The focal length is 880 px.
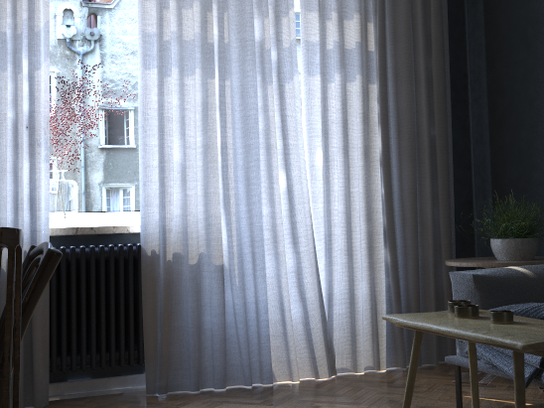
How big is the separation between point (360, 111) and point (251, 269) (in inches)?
42.4

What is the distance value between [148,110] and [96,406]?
1.44 metres

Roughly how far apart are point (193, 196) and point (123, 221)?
0.51 meters

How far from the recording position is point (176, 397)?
4362 millimetres

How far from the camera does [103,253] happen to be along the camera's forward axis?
4391mm

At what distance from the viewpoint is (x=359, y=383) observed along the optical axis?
4516mm

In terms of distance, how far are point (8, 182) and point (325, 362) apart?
1.84 metres

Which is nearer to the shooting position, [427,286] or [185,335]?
[185,335]

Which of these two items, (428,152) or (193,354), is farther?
(428,152)

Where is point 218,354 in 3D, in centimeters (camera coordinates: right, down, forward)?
(-26, 75, 450)

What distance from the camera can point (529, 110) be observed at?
15.6 feet

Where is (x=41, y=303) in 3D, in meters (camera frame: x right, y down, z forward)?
(-1.08, 0.46, 4.24)

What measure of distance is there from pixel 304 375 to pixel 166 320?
81 centimetres

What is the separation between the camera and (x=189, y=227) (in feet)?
14.7

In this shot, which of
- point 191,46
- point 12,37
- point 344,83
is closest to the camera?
point 12,37

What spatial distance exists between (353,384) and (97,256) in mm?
1431

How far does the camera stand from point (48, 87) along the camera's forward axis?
4315 mm

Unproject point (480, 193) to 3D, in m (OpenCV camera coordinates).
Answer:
(1.26, -0.06, 5.25)

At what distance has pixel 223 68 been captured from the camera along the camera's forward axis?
4.55 m

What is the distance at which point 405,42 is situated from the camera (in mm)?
4936

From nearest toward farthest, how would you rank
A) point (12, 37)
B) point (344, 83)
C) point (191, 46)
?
1. point (12, 37)
2. point (191, 46)
3. point (344, 83)

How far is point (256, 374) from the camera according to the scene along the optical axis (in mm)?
4601

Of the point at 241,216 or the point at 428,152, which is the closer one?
the point at 241,216
